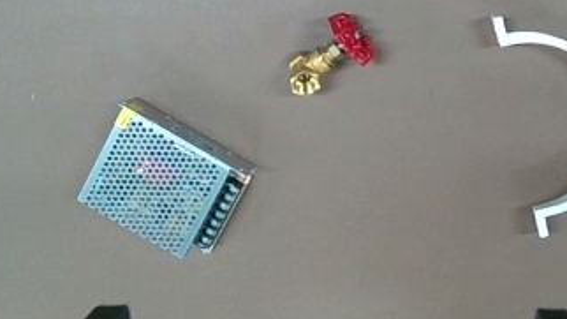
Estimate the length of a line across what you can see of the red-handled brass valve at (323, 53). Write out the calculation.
Real size ~ 7.3 cm
Opposite edges: (291, 71), (364, 31)
Size in the image = sqrt((364 - 291)**2 + (71 - 31)**2) = 83 px
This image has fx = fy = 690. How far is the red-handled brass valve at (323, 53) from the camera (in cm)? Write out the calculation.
Distance = focal length * real size / size in the image = 690 * 7.3 / 83 = 60.7 cm
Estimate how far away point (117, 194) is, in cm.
61.8
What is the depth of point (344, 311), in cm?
64.6
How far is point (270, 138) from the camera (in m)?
0.629
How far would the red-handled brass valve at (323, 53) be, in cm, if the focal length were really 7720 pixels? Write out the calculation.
Distance = focal length * real size / size in the image = 7720 * 7.3 / 83 = 679.0 cm
